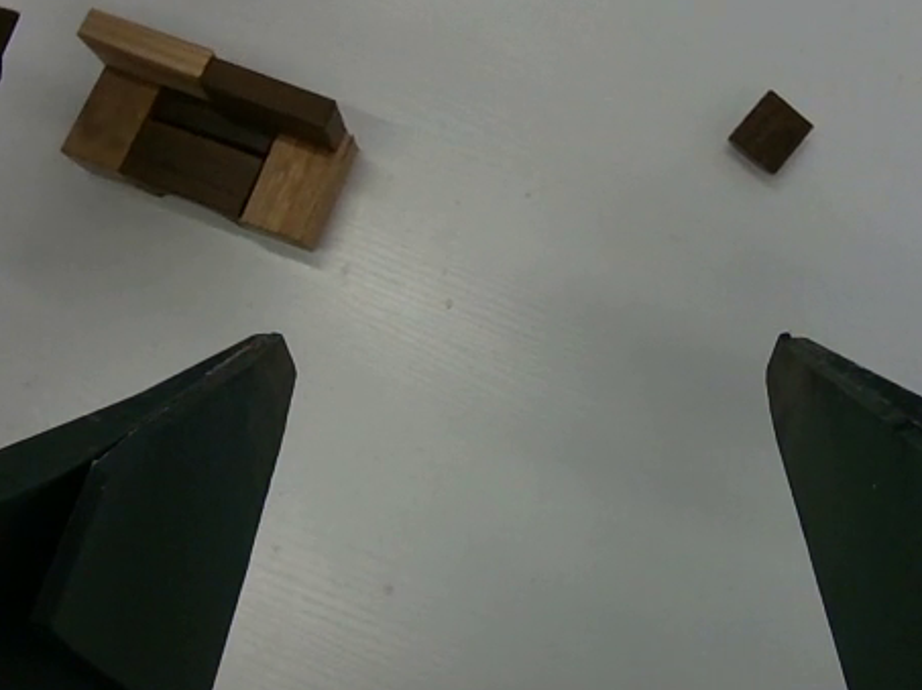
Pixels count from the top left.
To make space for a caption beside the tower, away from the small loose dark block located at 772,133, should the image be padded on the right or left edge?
Left
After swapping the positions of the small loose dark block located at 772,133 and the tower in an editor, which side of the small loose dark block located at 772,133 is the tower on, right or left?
Right
